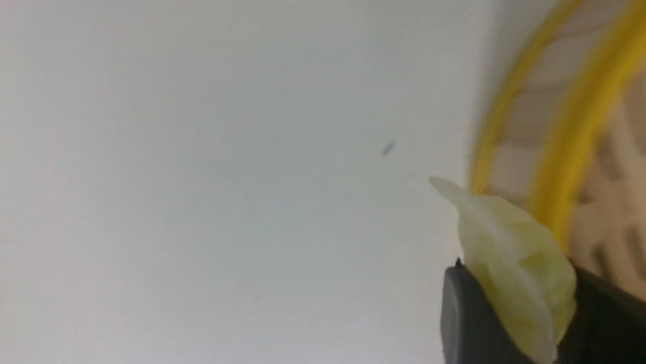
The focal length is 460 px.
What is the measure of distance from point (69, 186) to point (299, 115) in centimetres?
10.4

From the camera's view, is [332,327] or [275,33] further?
[332,327]

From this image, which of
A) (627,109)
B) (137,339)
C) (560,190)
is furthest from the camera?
(137,339)

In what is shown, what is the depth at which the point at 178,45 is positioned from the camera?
7.53 inches

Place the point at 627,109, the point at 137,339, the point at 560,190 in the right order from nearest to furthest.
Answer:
the point at 560,190 → the point at 627,109 → the point at 137,339

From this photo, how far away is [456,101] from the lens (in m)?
0.208

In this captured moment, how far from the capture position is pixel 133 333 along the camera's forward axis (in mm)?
214

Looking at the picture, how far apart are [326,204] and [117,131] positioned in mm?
96

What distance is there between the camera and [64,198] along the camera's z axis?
20.0cm

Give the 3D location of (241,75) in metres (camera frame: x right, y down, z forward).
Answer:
(-0.039, -0.049, 0.196)

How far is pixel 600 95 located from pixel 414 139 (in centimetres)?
8.8

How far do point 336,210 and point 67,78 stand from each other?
0.415 ft

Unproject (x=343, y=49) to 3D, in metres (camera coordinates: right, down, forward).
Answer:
(0.005, -0.061, 0.198)

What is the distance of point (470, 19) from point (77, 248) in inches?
7.88

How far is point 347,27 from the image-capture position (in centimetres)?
19.6

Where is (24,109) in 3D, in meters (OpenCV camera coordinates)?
(-0.128, -0.034, 0.191)

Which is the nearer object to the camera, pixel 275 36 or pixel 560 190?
pixel 560 190

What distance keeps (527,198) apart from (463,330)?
8.2 cm

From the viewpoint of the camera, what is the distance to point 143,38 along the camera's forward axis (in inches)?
7.46

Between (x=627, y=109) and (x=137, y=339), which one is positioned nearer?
(x=627, y=109)

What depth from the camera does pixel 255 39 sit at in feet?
0.635

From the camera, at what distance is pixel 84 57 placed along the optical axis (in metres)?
0.189

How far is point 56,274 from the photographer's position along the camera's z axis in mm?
206
